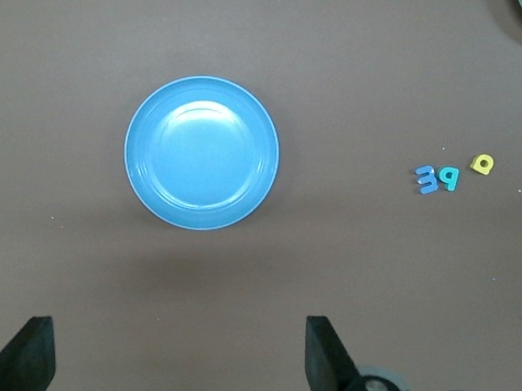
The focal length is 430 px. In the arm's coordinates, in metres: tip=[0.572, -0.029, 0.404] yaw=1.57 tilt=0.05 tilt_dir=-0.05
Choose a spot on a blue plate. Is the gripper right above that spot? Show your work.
Blue plate: pixel (199, 153)
Going straight down, the gripper lands at: (201, 170)
Gap right in the picture ≈ -0.002 m
Gap up in the picture ≈ 0.022 m
Picture right, in the arm's axes = (cos(yaw), sin(yaw)) = (cos(1.57), sin(1.57)) = (0.001, 1.000)
Picture up, in the arm's axes = (-sin(yaw), cos(yaw)) = (-1.000, 0.001)
Move = gap right * picture right + gap up * picture up = -0.002 * (0.001, 1.000) + 0.022 * (-1.000, 0.001) = (-0.022, -0.002) m
New position = tip + move = (0.572, -0.029) + (-0.022, -0.002) = (0.550, -0.031) m
Length of the move = sqrt((-0.022)^2 + (-0.002)^2) = 0.022 m
Lined up (within 0.02 m)? 0.022 >= 0.02, so no
